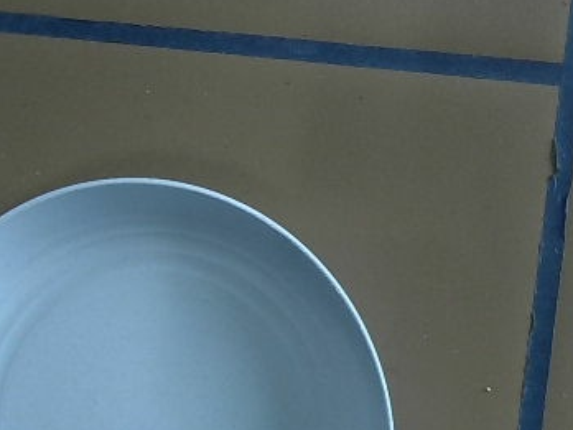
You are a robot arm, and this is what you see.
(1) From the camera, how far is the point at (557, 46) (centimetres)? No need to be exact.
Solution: 33
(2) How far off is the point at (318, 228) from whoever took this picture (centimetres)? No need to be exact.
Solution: 35
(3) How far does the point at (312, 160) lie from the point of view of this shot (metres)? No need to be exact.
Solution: 0.35
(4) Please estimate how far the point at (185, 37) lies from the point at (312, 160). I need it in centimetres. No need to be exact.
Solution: 8
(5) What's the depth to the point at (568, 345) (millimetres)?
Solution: 322
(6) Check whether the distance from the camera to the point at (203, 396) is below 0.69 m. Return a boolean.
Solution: true
